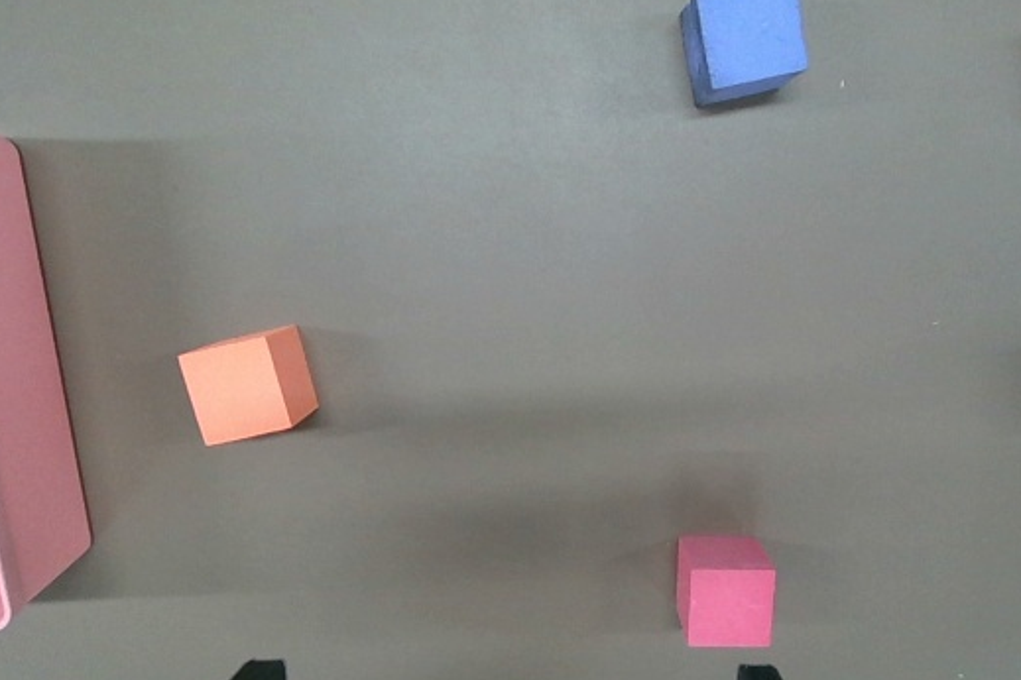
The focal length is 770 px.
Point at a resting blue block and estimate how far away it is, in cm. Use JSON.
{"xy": [738, 22], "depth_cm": 44.4}
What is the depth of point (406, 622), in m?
0.589
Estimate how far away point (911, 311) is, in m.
0.540
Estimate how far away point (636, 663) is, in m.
0.597
